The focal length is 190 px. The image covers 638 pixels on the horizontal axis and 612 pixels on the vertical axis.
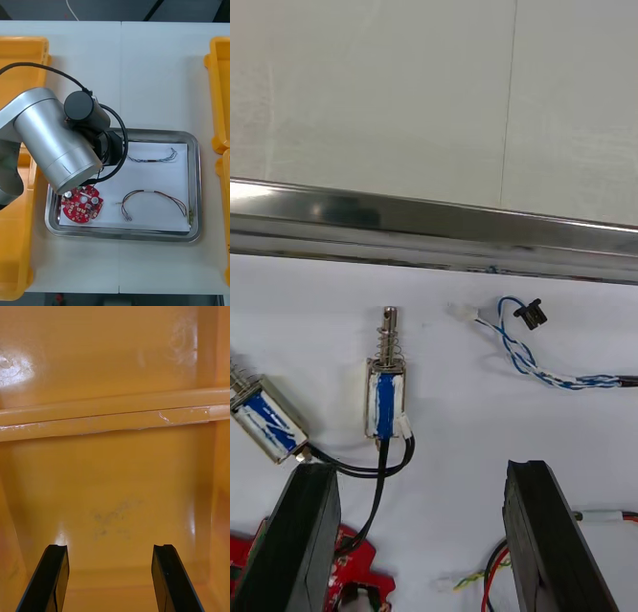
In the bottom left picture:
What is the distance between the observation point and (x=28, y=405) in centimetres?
24.1

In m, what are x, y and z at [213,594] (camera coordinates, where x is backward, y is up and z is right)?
(-0.289, -0.210, 0.158)

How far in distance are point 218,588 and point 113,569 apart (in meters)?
0.161

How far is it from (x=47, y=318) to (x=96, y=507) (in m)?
0.247

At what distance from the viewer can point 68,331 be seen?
0.218 meters

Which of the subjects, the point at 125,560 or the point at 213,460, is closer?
the point at 213,460

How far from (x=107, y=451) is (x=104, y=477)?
37 millimetres

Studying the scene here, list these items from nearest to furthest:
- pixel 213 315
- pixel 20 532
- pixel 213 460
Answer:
pixel 213 315, pixel 213 460, pixel 20 532

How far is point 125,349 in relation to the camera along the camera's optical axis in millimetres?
222

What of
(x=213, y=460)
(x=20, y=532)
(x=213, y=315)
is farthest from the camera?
(x=20, y=532)

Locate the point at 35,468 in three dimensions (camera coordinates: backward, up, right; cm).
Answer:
(-26.4, -1.4, -10.6)

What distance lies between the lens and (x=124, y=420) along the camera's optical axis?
0.180 metres

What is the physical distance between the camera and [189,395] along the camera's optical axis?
17.3 cm

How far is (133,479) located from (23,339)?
0.221 m

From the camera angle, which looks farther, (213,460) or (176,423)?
(213,460)

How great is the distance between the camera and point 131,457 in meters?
0.257

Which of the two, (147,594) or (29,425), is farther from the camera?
(147,594)

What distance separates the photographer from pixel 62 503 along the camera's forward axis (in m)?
0.276

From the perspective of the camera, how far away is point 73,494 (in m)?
0.273

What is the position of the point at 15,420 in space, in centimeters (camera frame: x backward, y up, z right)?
(-18.3, 3.7, -9.3)

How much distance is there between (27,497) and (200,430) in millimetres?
259

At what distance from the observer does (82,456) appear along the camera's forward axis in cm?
25.8

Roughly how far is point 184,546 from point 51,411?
0.274 meters
